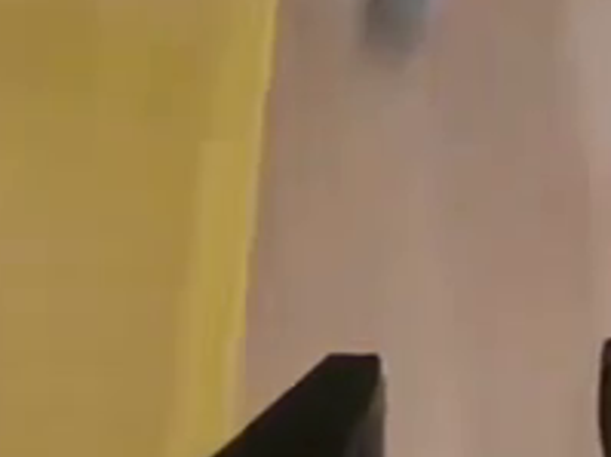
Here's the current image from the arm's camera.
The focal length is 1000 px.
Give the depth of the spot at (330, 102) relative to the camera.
27.0 centimeters
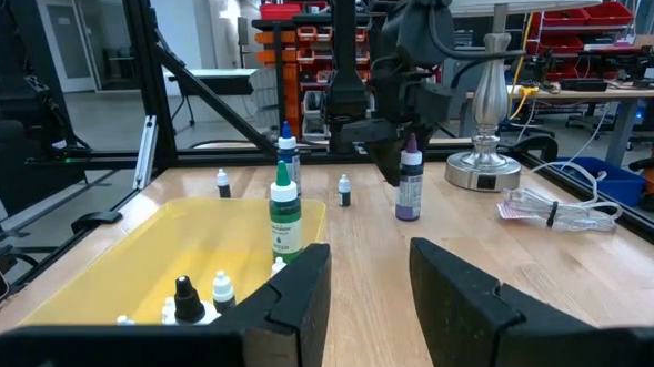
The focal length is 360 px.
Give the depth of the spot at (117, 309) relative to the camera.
31.4 centimeters
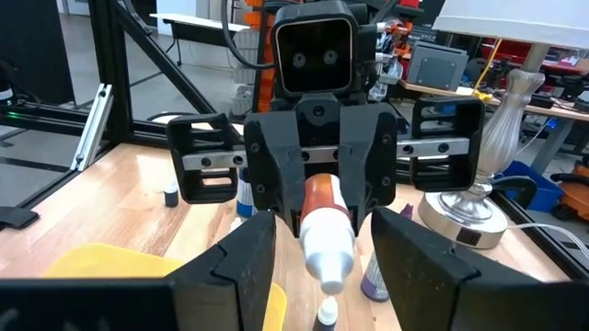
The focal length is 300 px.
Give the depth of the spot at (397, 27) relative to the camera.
184.7 centimeters
